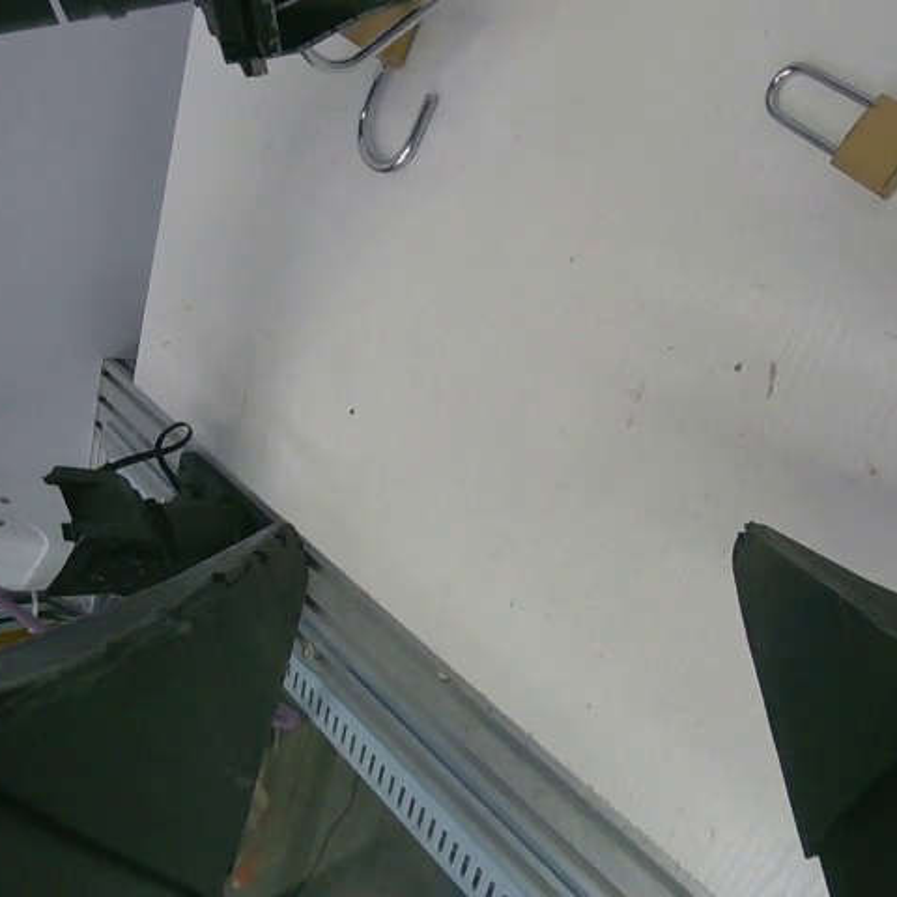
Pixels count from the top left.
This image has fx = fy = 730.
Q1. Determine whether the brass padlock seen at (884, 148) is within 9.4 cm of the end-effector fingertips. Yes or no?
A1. No.

